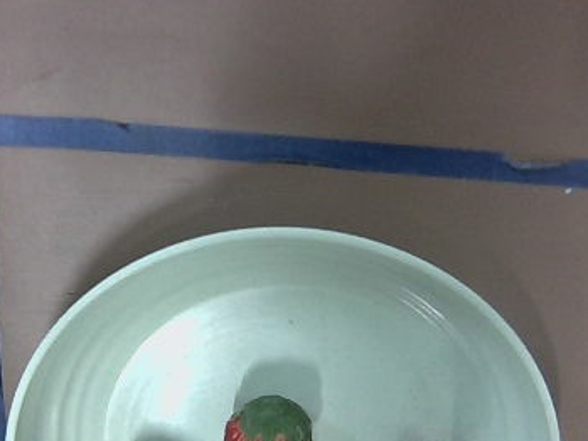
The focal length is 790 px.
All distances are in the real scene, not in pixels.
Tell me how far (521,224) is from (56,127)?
0.516 ft

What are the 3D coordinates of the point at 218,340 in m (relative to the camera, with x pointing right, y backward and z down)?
(-0.027, -0.274, 0.042)

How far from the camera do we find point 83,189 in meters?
0.26

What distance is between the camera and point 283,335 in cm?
27.4

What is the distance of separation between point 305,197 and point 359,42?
5.2cm

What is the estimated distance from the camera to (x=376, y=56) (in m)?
0.25

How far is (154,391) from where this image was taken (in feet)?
0.92

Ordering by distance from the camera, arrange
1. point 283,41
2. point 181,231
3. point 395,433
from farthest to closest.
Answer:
1. point 395,433
2. point 181,231
3. point 283,41

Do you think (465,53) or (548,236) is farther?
(548,236)

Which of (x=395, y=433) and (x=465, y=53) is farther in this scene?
(x=395, y=433)

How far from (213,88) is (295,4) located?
36 millimetres

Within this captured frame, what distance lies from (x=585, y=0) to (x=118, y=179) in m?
0.16

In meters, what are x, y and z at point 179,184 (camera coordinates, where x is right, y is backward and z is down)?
(-0.038, -0.263, -0.012)

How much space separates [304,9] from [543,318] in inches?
5.36

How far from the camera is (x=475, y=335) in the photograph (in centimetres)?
26.4

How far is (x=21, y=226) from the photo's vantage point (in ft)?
0.88

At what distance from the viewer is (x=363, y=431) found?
29.0cm

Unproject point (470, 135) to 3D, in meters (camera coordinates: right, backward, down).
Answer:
(0.057, -0.258, -0.027)

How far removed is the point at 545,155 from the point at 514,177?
1.2 centimetres

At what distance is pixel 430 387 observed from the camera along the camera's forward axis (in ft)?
0.92

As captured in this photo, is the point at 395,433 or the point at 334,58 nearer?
the point at 334,58

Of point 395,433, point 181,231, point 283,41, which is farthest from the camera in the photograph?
point 395,433

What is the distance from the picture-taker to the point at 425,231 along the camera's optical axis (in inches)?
10.58
